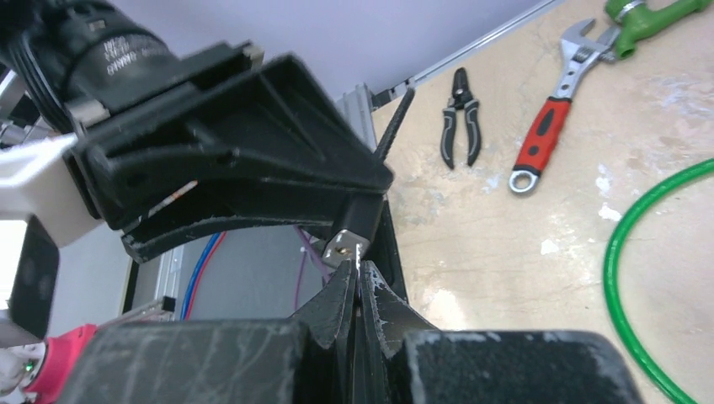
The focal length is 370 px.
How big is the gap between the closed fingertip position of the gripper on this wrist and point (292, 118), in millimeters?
75

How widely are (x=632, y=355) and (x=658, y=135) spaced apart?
0.757ft

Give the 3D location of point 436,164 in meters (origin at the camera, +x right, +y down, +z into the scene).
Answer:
(0.105, -0.061, 0.530)

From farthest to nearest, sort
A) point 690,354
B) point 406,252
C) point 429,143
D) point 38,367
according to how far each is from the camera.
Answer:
1. point 38,367
2. point 429,143
3. point 406,252
4. point 690,354

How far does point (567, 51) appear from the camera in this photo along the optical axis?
1.541 feet

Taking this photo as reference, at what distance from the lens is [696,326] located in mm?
311

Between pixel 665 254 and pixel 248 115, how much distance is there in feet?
1.283

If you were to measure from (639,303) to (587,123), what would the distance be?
0.696 feet

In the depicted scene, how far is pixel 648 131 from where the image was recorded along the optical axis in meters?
0.391

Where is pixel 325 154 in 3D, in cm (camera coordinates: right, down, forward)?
(-1.8, -2.5, 17.2)

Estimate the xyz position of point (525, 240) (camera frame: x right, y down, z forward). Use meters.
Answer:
(0.186, 0.038, 0.419)

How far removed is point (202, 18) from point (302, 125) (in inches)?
19.71

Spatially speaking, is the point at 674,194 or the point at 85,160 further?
the point at 674,194

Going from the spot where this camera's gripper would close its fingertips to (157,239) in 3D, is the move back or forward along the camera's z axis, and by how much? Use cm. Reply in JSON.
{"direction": "forward", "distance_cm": 2.1}

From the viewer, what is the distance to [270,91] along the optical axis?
0.163 meters

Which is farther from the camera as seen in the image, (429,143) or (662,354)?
(429,143)

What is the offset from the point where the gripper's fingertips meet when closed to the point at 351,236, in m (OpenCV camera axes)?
(-0.004, -0.013, 0.016)

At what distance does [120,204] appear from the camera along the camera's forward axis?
0.426 feet

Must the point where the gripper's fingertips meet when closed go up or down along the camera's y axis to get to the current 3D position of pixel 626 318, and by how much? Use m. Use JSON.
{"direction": "down", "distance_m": 0.077}

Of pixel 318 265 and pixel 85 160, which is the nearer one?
pixel 85 160

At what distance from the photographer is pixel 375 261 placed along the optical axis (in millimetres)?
515

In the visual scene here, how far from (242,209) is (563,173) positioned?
1.249ft

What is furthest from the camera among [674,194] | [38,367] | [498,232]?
[38,367]

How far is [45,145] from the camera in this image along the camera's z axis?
0.129 m

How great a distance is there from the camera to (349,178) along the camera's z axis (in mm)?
171

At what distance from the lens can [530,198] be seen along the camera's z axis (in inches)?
17.14

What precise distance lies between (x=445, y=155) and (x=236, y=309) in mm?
436
